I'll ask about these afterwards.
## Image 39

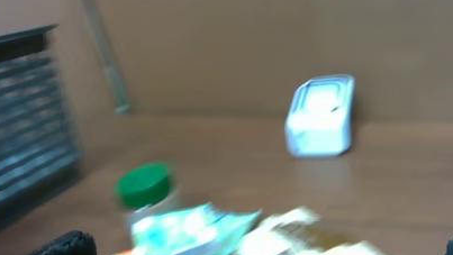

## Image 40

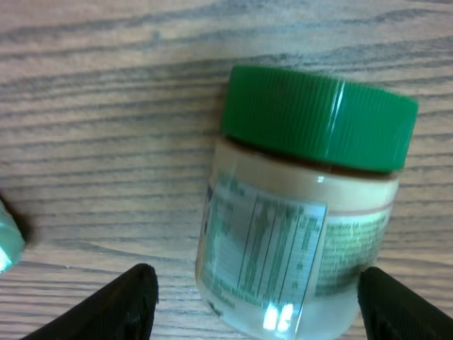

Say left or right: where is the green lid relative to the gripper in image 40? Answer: right
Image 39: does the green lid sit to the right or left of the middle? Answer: left
